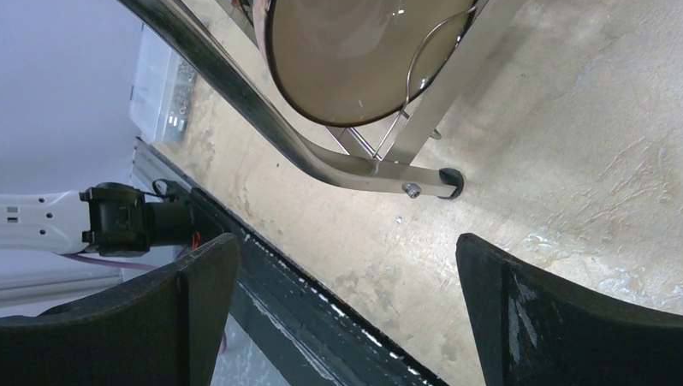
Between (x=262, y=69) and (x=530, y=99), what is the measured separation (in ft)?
1.039

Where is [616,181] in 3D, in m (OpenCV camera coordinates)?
(0.155, -0.006, 0.203)

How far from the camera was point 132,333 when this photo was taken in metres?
0.077

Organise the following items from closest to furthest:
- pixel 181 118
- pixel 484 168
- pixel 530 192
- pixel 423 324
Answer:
pixel 530 192
pixel 484 168
pixel 423 324
pixel 181 118

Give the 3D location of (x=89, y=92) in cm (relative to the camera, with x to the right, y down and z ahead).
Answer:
(-44.0, -17.6, 65.9)

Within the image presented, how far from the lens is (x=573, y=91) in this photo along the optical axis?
22.0 centimetres

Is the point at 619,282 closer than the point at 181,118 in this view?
Yes

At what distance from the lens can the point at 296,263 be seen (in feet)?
1.310

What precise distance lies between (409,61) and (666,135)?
14.7cm

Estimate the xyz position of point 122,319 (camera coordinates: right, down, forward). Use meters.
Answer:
(-0.044, 0.025, 0.074)

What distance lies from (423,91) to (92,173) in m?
0.699

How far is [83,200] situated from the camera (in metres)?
0.437

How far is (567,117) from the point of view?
0.728ft

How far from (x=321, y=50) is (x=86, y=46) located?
615mm

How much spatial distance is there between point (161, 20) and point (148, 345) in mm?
79

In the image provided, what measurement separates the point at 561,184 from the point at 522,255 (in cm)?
5.1

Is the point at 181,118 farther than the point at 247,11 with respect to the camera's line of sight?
Yes

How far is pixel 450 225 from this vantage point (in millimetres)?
274

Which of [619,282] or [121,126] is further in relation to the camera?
[121,126]

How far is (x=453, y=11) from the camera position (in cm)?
22.0

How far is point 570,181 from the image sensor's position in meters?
0.220

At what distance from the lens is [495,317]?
0.109 m

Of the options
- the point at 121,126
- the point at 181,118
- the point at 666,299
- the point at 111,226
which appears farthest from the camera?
the point at 121,126
